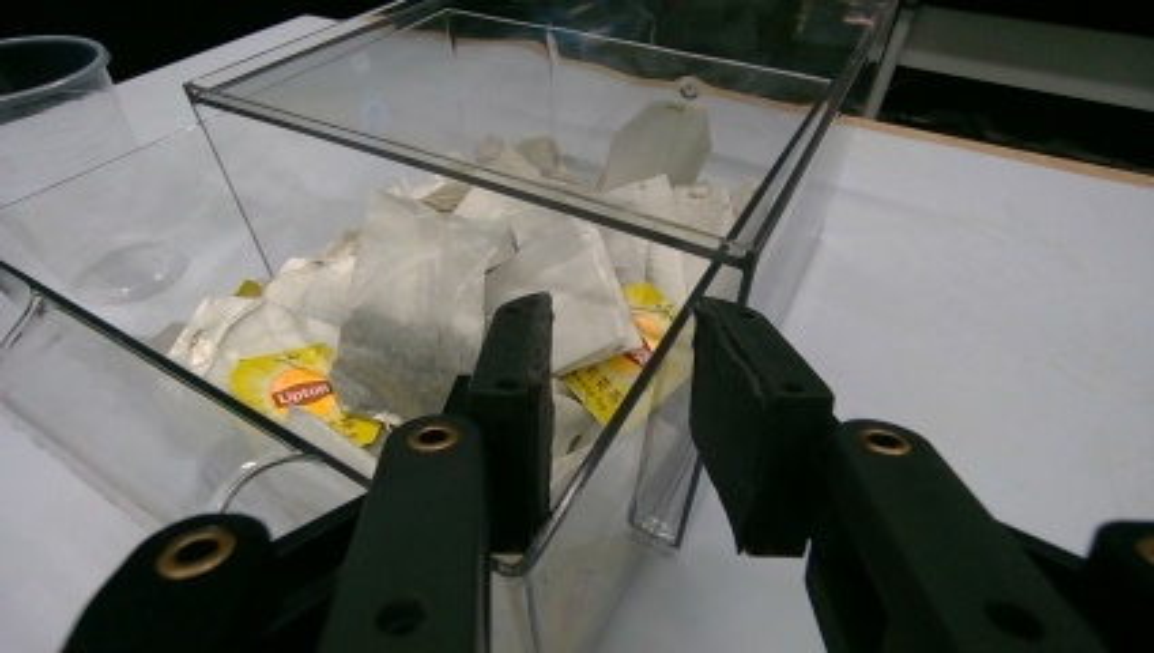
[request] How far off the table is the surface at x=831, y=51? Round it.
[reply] approx. 9 centimeters
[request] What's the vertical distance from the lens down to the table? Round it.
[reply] approx. 17 centimeters
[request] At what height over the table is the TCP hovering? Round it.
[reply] approx. 9 centimeters
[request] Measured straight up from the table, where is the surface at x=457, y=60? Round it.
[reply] approx. 9 centimeters
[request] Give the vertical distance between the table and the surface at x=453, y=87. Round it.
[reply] approx. 8 centimeters
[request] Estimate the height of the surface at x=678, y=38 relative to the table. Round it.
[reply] approx. 8 centimeters
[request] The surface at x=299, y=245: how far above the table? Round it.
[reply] approx. 6 centimeters
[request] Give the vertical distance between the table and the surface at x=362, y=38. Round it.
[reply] approx. 11 centimeters
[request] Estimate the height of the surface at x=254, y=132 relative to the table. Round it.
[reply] approx. 10 centimeters
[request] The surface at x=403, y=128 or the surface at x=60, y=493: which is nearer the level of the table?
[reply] the surface at x=60, y=493
